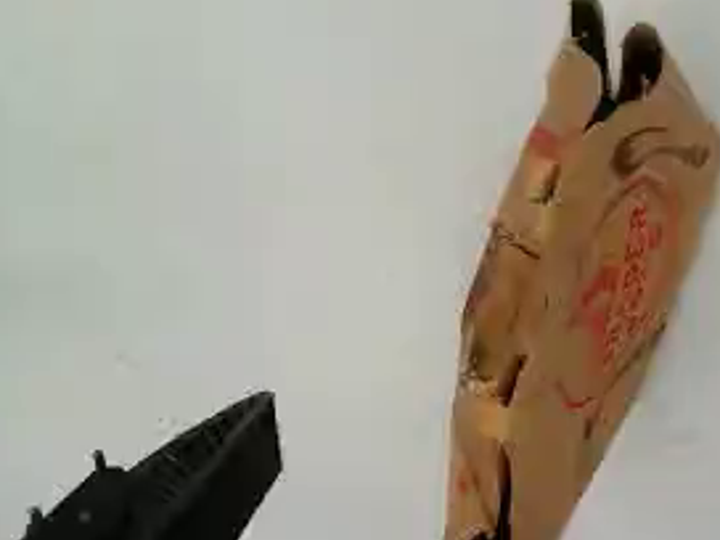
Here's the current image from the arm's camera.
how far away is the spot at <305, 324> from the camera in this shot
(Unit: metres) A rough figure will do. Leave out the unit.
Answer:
0.77
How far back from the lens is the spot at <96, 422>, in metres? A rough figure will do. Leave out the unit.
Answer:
0.90
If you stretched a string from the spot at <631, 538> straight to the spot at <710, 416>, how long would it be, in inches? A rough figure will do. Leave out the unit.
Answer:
7
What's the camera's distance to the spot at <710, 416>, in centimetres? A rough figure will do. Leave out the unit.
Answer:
61
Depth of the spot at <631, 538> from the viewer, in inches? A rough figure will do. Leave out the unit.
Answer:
26
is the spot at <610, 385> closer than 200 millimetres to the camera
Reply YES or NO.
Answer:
NO
